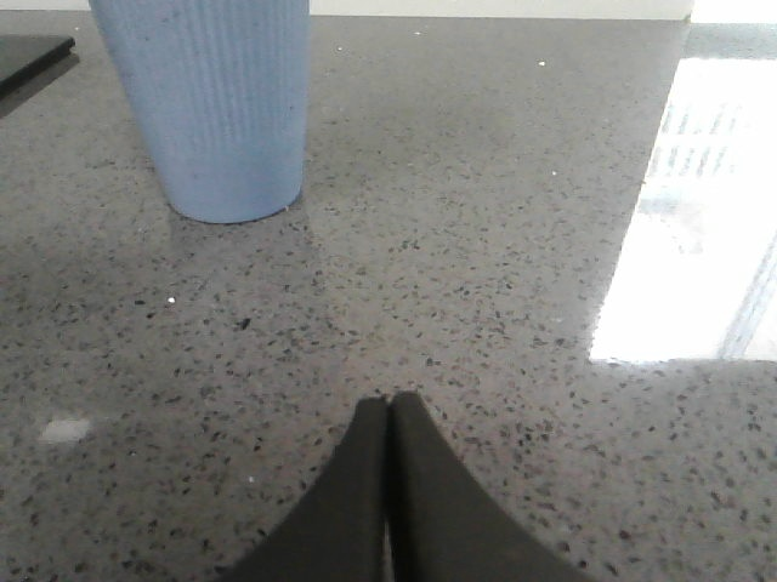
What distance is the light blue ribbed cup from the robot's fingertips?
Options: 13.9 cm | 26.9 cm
13.9 cm
